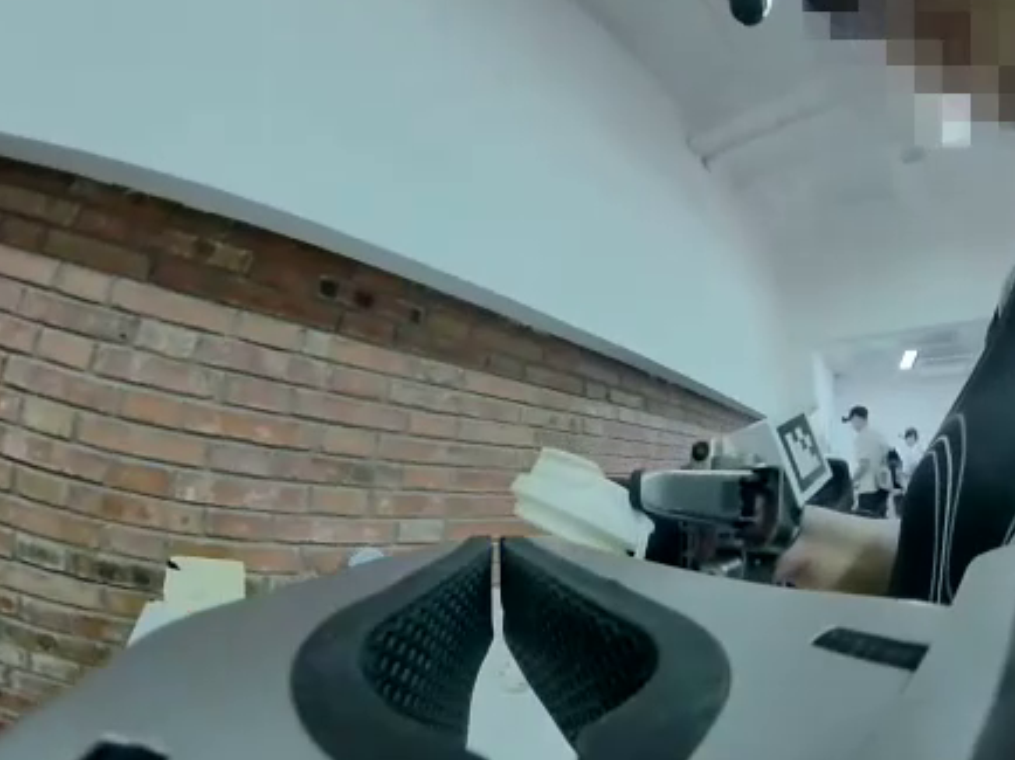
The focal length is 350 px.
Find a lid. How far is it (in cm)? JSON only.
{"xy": [578, 501], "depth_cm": 17.9}
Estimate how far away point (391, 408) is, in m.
0.70
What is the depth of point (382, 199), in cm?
58.3
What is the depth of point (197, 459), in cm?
48.5
